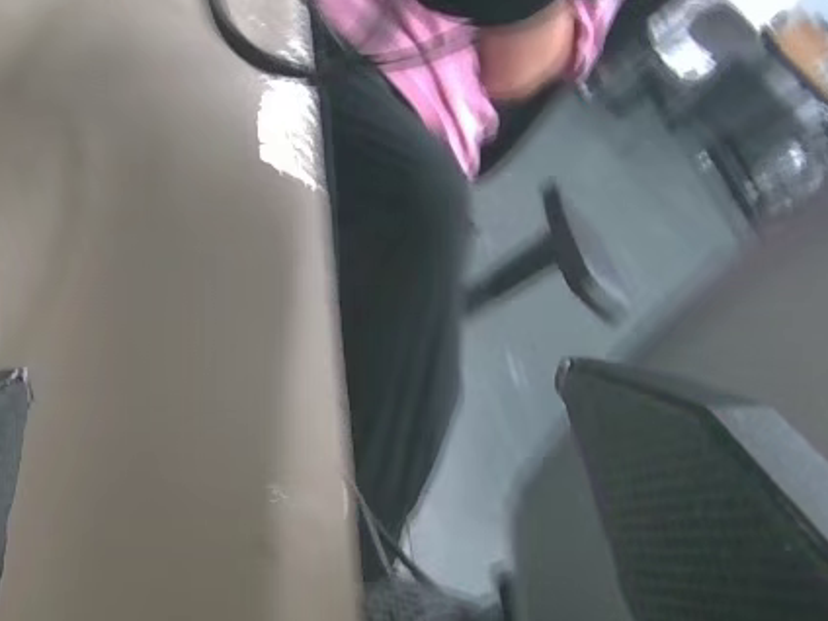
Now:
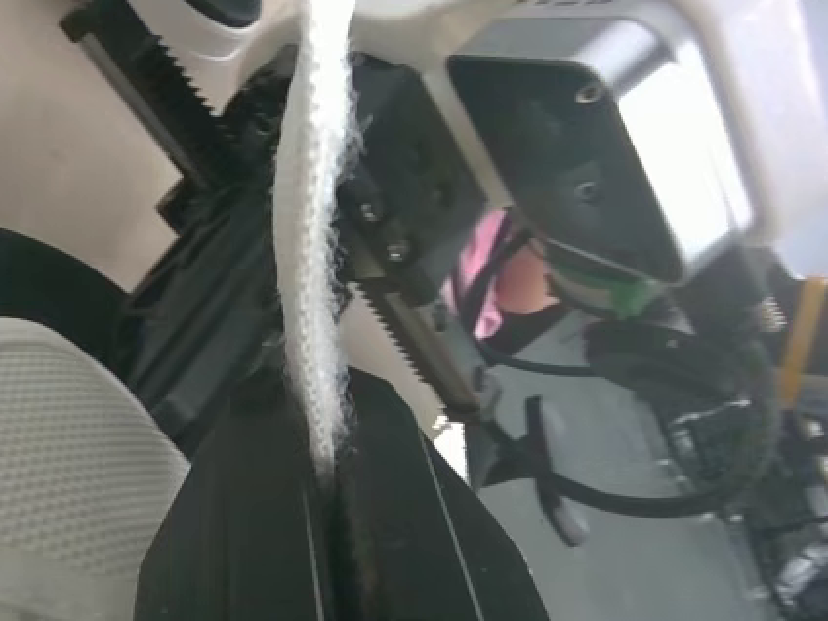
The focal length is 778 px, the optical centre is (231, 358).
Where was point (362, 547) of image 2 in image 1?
on the gripper
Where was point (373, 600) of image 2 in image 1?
on the gripper
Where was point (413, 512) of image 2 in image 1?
on the gripper
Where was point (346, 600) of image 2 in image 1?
on the gripper
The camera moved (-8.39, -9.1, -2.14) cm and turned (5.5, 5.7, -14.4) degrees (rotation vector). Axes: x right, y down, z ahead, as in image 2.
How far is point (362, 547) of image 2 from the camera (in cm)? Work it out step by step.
Same point in image 1: it moves with the camera, so can't triangulate
Depth by eye ≈ 6.2 cm
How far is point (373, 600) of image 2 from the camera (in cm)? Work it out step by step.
Same point in image 1: it moves with the camera, so can't triangulate
Depth by eye ≈ 5.8 cm
